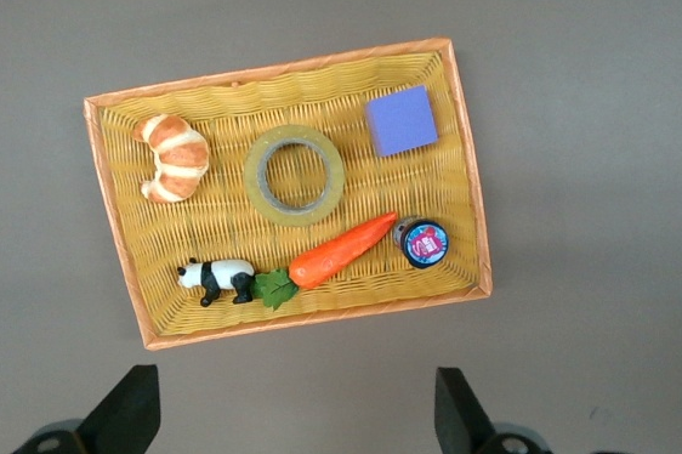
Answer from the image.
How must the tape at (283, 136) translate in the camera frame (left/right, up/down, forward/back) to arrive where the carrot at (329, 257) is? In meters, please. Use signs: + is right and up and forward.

0.050, -0.133, 0.034

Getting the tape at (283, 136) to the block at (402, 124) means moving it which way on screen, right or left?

right

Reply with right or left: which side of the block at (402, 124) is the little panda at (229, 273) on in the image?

left

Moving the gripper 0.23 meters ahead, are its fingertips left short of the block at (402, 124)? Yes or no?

yes

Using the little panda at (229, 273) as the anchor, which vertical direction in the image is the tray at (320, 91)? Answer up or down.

up

